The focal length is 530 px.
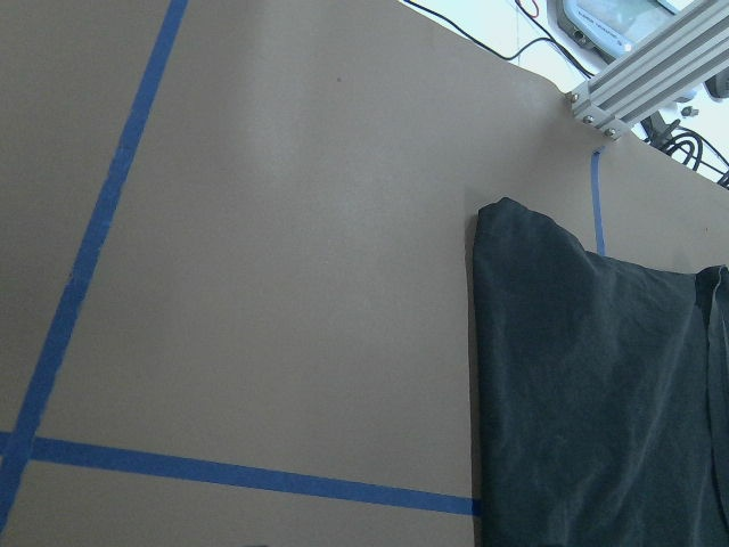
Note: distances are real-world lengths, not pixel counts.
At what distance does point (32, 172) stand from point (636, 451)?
457 millimetres

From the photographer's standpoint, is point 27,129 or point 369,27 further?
point 369,27

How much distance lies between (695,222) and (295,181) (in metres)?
0.482

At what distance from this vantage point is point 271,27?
1.279ft

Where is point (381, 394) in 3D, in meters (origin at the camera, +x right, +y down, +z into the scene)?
(0.010, 0.074, 0.333)

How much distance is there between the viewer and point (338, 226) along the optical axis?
0.360 m

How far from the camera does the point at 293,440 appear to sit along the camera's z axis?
0.975 ft

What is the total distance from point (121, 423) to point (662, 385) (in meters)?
0.435

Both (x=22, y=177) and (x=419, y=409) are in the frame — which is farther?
(x=419, y=409)

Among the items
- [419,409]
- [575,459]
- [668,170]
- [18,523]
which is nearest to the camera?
[18,523]

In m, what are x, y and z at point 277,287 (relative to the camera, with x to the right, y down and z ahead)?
(-0.053, 0.007, 0.323)

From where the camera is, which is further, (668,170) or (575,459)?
(668,170)

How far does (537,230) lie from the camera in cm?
45.2

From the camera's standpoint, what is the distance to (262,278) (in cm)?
32.1

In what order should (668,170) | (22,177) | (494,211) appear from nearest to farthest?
(22,177) → (494,211) → (668,170)

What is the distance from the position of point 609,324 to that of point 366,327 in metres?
0.242

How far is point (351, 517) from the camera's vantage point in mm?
299

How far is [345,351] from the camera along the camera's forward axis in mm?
331

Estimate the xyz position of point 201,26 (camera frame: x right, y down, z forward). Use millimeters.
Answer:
(-112, -170, 360)

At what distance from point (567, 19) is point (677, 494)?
0.676 m

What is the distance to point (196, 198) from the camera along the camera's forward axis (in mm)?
317

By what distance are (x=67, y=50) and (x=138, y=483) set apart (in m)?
0.247

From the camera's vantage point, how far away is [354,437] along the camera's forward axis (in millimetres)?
316
